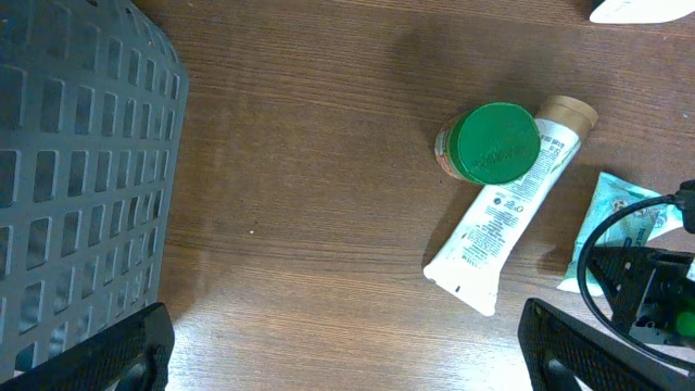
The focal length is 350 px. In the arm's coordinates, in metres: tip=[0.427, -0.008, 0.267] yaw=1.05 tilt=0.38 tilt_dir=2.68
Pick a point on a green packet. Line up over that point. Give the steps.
Green packet: at (657, 218)
Spot straight below the gripper: (354, 208)
Error right in the picture ≈ 0.287 m
Error up in the picture ≈ -0.004 m
Picture right, in the arm's axes = (cos(yaw), sin(yaw)) = (cos(1.05), sin(1.05)) = (0.498, 0.867)
Picture up, in the arm's axes = (-sin(yaw), cos(yaw)) = (-0.867, 0.498)
Move = error right × picture right + error up × picture up = 0.287 × (0.498, 0.867) + (-0.004) × (-0.867, 0.498) = (0.146, 0.247) m
Goal = tip + move = (0.427, -0.008) + (0.146, 0.247) = (0.573, 0.239) m
Length of the move = √(0.146² + 0.247²) = 0.287 m
Lined up before the move (within 0.02 m)? 0.287 ≥ 0.02, so no
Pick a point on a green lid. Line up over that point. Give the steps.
Green lid: at (495, 140)
Spot straight below the gripper: (354, 208)
Error right in the picture ≈ 0.111 m
Error up in the picture ≈ 0.064 m
Picture right, in the arm's axes = (cos(yaw), sin(yaw)) = (cos(1.05), sin(1.05)) = (0.498, 0.867)
Picture up, in the arm's axes = (-sin(yaw), cos(yaw)) = (-0.867, 0.498)
Move = error right × picture right + error up × picture up = 0.111 × (0.498, 0.867) + 0.064 × (-0.867, 0.498) = (0.000, 0.128) m
Goal = tip + move = (0.427, -0.008) + (0.000, 0.128) = (0.427, 0.120) m
Length of the move = √(0.000² + 0.128²) = 0.128 m
Lined up before the move (within 0.02 m)? 0.128 ≥ 0.02, so no
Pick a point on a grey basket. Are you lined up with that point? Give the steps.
Grey basket: at (95, 77)
Spot straight below the gripper: (354, 208)
Error right in the picture ≈ -0.155 m
Error up in the picture ≈ 0.095 m
Picture right, in the arm's axes = (cos(yaw), sin(yaw)) = (cos(1.05), sin(1.05)) = (0.498, 0.867)
Picture up, in the arm's axes = (-sin(yaw), cos(yaw)) = (-0.867, 0.498)
Move = error right × picture right + error up × picture up = -0.155 × (0.498, 0.867) + 0.095 × (-0.867, 0.498) = (-0.160, -0.087) m
Goal = tip + move = (0.427, -0.008) + (-0.160, -0.087) = (0.267, -0.095) m
Length of the move = √((-0.160)² + (-0.087)²) = 0.182 m
Lined up (within 0.02 m)? 0.182 ≥ 0.02, so no
